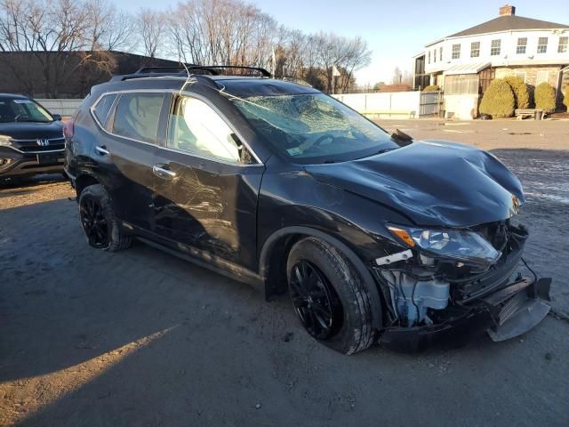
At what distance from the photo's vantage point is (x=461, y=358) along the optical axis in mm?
2922

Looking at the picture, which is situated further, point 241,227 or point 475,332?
point 241,227

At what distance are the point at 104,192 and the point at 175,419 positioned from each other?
3.05 meters

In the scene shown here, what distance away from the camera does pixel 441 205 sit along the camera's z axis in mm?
2723

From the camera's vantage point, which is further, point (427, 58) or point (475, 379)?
point (427, 58)

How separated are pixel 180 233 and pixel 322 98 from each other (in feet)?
6.36

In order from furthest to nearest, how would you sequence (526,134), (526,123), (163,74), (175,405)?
(526,123) → (526,134) → (163,74) → (175,405)

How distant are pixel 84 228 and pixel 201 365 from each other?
3.09 m

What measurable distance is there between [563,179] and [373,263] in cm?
727

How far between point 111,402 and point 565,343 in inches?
118

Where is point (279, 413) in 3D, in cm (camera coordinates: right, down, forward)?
(-3, 115, 252)

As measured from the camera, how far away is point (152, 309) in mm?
3764

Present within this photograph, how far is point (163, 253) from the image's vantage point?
5012 millimetres

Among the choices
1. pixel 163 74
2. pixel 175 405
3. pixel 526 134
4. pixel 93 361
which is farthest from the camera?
pixel 526 134

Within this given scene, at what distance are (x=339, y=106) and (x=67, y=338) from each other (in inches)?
127

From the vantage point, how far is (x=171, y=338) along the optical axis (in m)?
3.31

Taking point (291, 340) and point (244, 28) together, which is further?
point (244, 28)

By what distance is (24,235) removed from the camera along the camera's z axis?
5.73m

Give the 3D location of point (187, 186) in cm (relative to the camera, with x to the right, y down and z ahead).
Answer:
(-82, -23, 370)

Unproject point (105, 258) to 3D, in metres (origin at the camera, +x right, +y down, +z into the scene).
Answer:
(-2.01, 0.50, 4.92)

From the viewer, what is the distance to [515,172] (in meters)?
9.05

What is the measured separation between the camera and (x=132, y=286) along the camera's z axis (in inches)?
165

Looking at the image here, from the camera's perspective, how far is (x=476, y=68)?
34.8 metres
